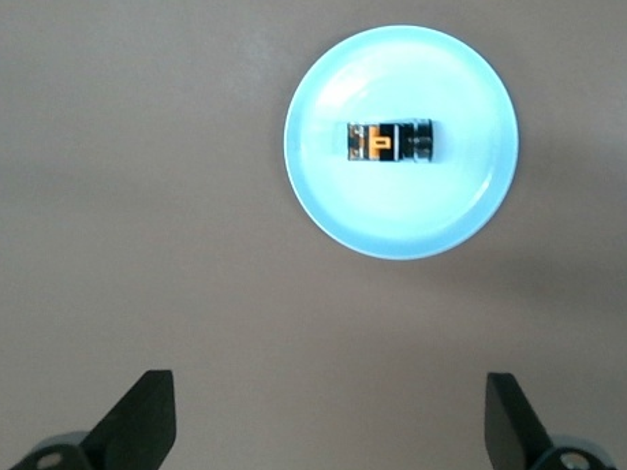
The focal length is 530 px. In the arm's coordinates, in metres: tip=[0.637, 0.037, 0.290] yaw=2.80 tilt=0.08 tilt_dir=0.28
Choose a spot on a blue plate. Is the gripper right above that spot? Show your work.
Blue plate: at (403, 209)
Spot straight below the gripper: (374, 229)
Offset right in the picture ~ 0.025 m
Offset up in the picture ~ 0.016 m
Picture right, in the arm's axes = (cos(yaw), sin(yaw)) = (cos(2.80), sin(2.80)) = (-0.942, 0.335)
Picture up, in the arm's axes = (-sin(yaw), cos(yaw)) = (-0.335, -0.942)
Move = offset right * picture right + offset up * picture up = 0.025 * (-0.942, 0.335) + 0.016 * (-0.335, -0.942) = (-0.029, -0.007) m
New position = tip + move = (0.637, 0.037) + (-0.029, -0.007) = (0.608, 0.030) m
Distance to move = sqrt((-0.029)**2 + (-0.007)**2) = 0.030 m
Lined up (within 0.02 m)? 0.030 >= 0.02, so no
